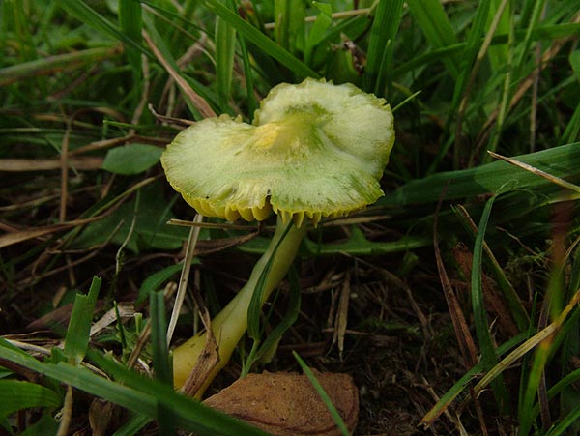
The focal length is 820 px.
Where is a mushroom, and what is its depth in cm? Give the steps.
Location: (277, 177)
Edges: (173, 368), (350, 84)
Size in pixels = √((350 − 173)² + (368 − 84)²) = 335 px
Physical size ≈ 5.8 cm
Depth = focal length × physical size / size in pixels = 820 × 5.8 / 335 = 14.2 cm
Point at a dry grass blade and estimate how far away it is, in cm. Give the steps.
Location: (452, 301)
Edges: (443, 192), (470, 366)
Size in pixels = √((470 − 443)² + (366 − 192)²) = 176 px
Physical size ≈ 3.0 cm
Depth = focal length × physical size / size in pixels = 820 × 3.0 / 176 = 14.0 cm
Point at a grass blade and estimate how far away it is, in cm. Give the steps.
Location: (482, 311)
Edges: (486, 203), (500, 406)
Size in pixels = √((500 − 486)² + (406 − 203)²) = 203 px
Physical size ≈ 3.3 cm
Depth = focal length × physical size / size in pixels = 820 × 3.3 / 203 = 13.3 cm
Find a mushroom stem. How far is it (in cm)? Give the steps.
Location: (239, 305)
Edges: (177, 387), (303, 224)
Size in pixels = √((303 − 177)² + (387 − 224)²) = 206 px
Physical size ≈ 3.7 cm
Depth = focal length × physical size / size in pixels = 820 × 3.7 / 206 = 14.7 cm
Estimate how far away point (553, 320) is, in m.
0.132
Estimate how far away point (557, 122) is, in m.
0.171
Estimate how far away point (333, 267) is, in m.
0.163
